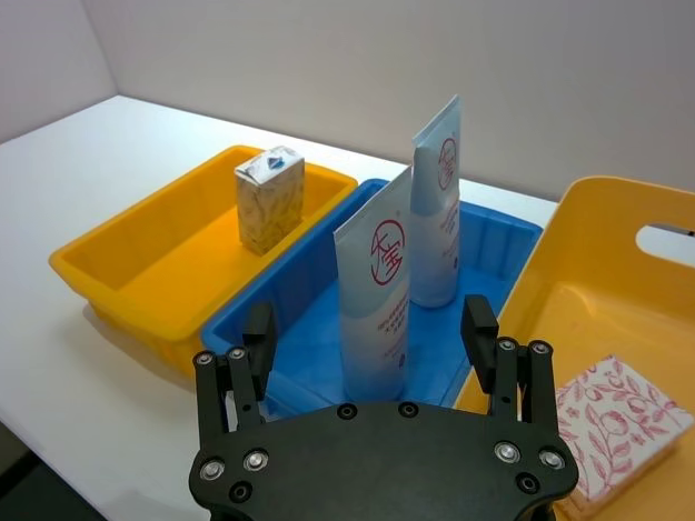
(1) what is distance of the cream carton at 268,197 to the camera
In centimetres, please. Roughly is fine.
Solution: That's 40 centimetres.
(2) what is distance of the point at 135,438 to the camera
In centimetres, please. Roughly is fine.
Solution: That's 32 centimetres.
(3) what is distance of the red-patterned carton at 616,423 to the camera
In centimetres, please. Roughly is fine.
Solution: That's 27 centimetres.
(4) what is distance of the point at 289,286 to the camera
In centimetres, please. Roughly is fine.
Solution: That's 36 centimetres.
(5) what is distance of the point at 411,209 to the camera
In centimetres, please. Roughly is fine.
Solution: That's 31 centimetres.
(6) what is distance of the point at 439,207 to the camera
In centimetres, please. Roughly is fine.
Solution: That's 31 centimetres.
